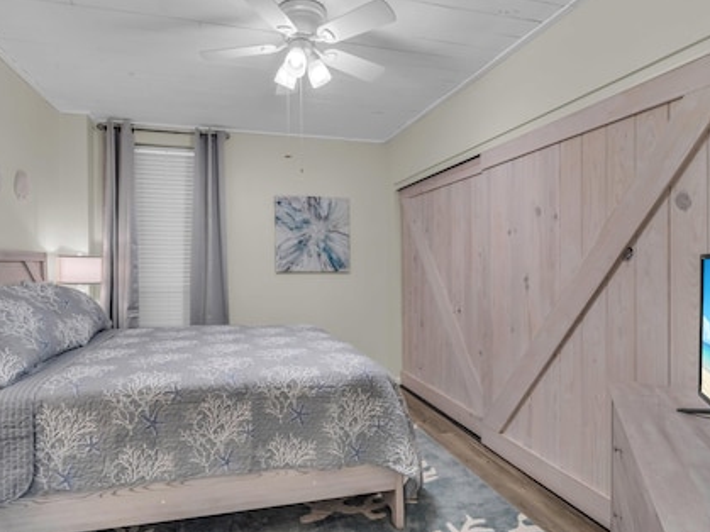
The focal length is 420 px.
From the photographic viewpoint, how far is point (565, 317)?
7.60ft

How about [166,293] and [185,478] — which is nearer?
[185,478]

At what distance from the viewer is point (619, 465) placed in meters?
1.53

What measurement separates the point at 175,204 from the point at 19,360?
2.34 metres

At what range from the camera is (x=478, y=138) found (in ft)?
9.58

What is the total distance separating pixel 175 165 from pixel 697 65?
143 inches

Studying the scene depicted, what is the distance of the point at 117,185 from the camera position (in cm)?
348

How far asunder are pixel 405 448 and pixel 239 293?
2488 mm

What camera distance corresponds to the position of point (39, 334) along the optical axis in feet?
6.29

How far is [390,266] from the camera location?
14.6 ft

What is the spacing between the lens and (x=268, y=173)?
4.03 metres

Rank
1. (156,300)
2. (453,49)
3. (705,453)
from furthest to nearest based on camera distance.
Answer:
(156,300) > (453,49) > (705,453)

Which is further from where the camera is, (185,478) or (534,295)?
(534,295)

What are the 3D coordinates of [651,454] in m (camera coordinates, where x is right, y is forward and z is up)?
(0.74, 1.17, -0.47)

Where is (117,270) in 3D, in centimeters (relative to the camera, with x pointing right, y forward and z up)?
(-205, 346, -3)

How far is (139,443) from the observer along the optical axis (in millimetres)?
1654

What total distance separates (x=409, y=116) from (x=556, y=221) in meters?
1.81

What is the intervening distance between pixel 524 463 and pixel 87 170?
3.80m

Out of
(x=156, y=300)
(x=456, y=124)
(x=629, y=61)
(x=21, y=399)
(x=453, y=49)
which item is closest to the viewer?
(x=21, y=399)

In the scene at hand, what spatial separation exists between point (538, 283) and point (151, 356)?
84.5 inches

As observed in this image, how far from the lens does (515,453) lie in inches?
105

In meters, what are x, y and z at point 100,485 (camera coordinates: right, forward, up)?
(-1.00, 1.61, -0.85)

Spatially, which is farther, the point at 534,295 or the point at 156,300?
the point at 156,300
